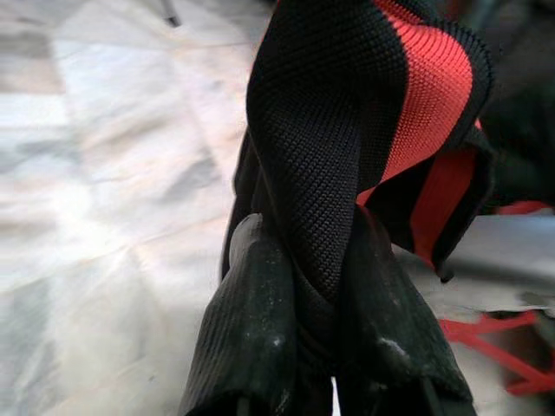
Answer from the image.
farther item, point 166,163 vs point 267,161:
Point 166,163.
greater camera distance (point 51,61, point 351,216):
Point 51,61.
point 351,216 ↔ point 163,159 distance:
948 millimetres.
